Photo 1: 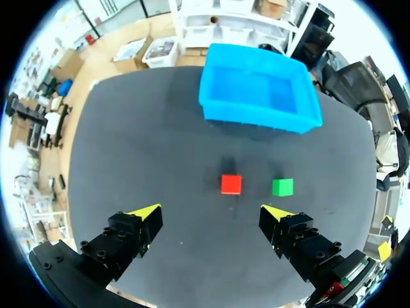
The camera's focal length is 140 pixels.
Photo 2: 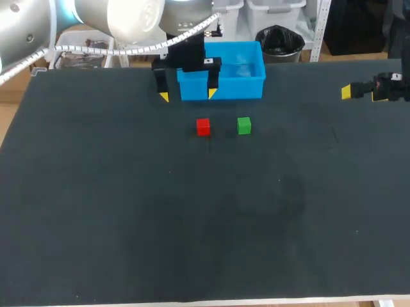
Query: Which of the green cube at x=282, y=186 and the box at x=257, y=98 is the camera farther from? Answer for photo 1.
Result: box
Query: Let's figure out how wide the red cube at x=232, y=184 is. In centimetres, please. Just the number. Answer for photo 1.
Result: 3.4
